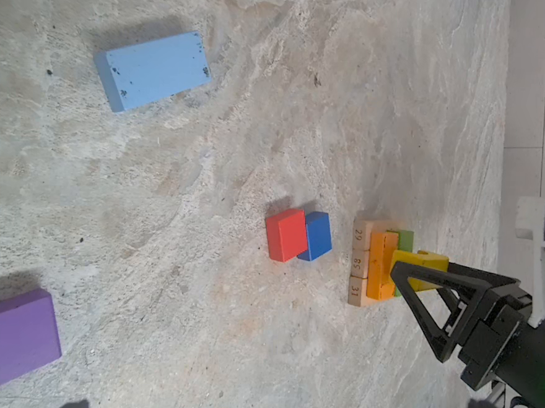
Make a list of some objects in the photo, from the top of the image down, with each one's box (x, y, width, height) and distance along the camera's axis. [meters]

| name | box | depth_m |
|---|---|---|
| blue block | [95, 32, 116, 81] | 0.217 |
| red block | [266, 209, 42, 52] | 0.308 |
| blue block | [297, 212, 35, 49] | 0.335 |
| wooden block | [352, 219, 44, 32] | 0.389 |
| wooden block | [351, 250, 17, 29] | 0.394 |
| wooden block | [347, 276, 30, 31] | 0.391 |

